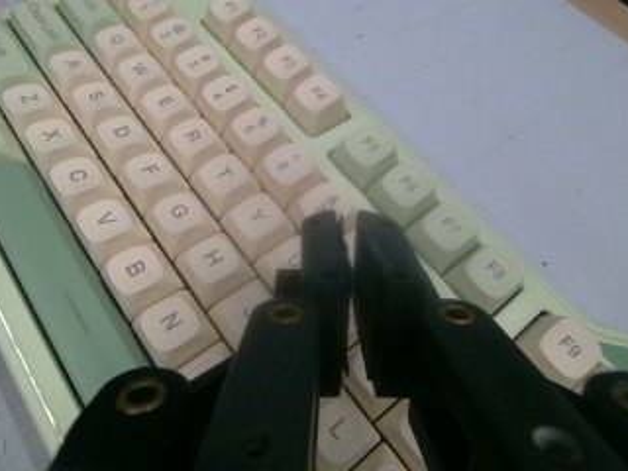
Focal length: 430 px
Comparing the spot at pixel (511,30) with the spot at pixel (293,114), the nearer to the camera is the spot at pixel (293,114).
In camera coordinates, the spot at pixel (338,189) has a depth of 13.7 cm.
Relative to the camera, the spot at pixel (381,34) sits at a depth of 24.5 cm.
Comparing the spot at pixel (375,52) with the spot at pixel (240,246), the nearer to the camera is the spot at pixel (240,246).
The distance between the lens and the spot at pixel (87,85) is 14.8 cm.
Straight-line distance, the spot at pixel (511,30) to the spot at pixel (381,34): 9.1 cm.
